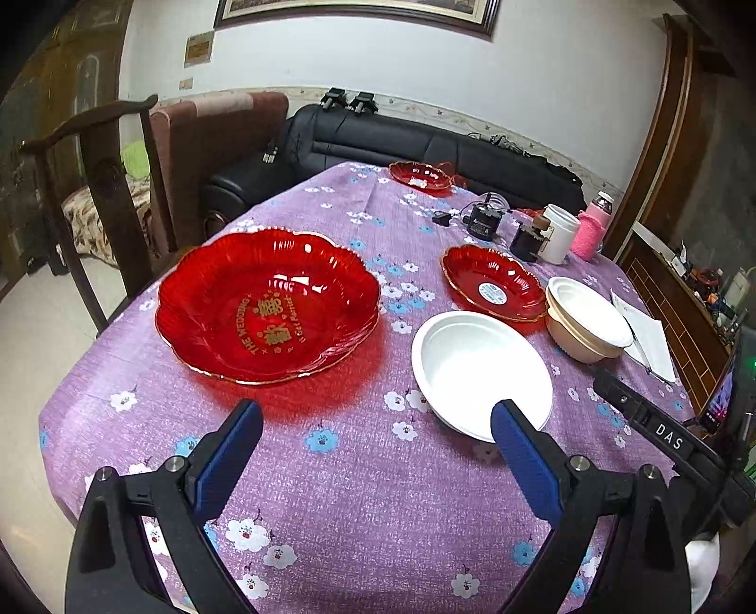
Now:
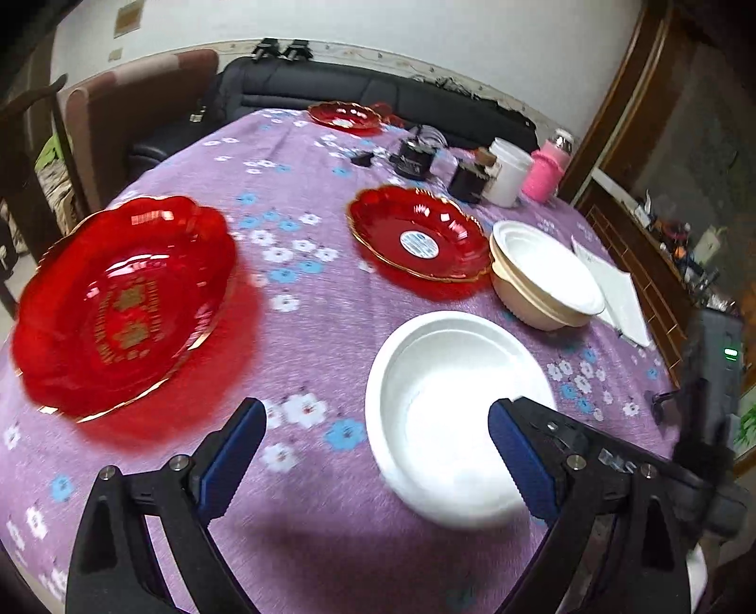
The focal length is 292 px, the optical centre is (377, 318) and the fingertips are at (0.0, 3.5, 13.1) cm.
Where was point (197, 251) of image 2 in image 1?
[338, 281]
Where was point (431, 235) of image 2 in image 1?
[500, 287]
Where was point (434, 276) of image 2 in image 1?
[507, 316]
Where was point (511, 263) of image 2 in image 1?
[561, 308]
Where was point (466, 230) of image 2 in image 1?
[527, 284]
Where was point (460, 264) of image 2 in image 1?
[523, 310]
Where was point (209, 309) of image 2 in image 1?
[353, 327]
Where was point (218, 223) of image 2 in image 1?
[356, 263]
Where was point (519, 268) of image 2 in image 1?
[567, 311]
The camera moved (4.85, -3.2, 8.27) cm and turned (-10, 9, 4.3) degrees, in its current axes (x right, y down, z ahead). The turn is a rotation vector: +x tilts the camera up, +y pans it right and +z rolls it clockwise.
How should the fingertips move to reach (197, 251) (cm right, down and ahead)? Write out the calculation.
Same point in image 1: (338, 281)
Lens distortion: too large to triangulate
Depth by eye ≈ 20.1 cm
Right of the camera ≈ -14.7 cm
Down from the camera ≈ -5.5 cm
From the fingertips = (right, down, depth) − fingertips = (-14.7, -5.5, 20.1) − (0.0, 3.5, 13.1) = (-14.7, -9.0, 7.0) cm
If I closed now, would that point be between the fingertips? no
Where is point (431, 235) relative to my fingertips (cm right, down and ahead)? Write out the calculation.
Same point in image 1: (500, 287)
Lens distortion: too large to triangulate
Depth by eye ≈ 33.0 cm
Right of the camera ≈ 6.3 cm
Down from the camera ≈ -9.8 cm
From the fingertips = (right, down, depth) − fingertips = (6.3, -9.8, 33.0) − (0.0, 3.5, 13.1) = (6.3, -13.3, 19.9) cm
If I closed now, would that point be between the fingertips? no
